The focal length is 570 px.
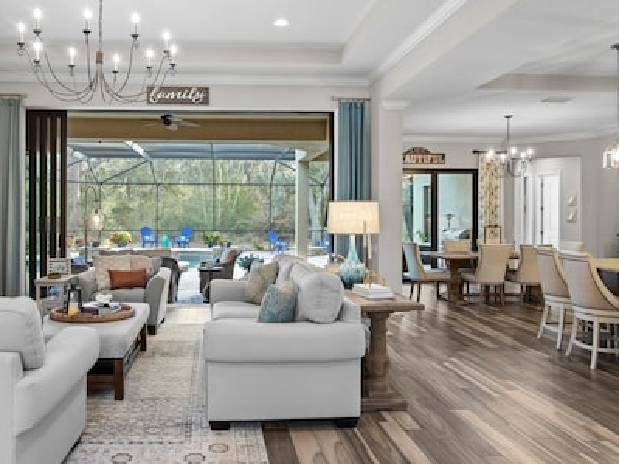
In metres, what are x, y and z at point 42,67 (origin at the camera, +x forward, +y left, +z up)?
(5.88, 2.89, 1.79)

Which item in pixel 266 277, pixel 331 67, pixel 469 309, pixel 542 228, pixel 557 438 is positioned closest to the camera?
pixel 557 438

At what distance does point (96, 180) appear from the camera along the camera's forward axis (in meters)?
12.2

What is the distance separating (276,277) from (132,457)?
227 centimetres

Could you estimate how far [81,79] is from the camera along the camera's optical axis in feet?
19.9

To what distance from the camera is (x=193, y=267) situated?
1246 cm

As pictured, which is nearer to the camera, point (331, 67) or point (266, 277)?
point (266, 277)

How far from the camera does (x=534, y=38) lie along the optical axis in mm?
4267

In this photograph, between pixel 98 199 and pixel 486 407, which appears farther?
pixel 98 199

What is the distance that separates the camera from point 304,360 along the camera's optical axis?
133 inches

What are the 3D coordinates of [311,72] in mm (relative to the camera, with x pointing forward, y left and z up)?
(6283, -7, 1755)

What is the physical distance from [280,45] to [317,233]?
8.19m

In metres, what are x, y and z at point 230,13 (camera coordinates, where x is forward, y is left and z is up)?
(4.83, 0.68, 1.88)

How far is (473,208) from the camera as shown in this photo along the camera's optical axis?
37.5ft

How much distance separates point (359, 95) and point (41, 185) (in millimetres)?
3837

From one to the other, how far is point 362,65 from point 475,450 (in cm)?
408

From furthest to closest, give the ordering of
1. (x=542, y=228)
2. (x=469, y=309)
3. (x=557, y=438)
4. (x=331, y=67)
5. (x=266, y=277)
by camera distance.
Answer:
1. (x=542, y=228)
2. (x=469, y=309)
3. (x=331, y=67)
4. (x=266, y=277)
5. (x=557, y=438)

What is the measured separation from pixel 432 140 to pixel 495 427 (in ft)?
26.3

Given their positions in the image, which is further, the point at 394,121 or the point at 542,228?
the point at 542,228

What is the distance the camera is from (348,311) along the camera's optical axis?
3610 mm

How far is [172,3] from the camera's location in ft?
15.0

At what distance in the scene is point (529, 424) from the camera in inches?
147

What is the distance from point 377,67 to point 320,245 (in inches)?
303
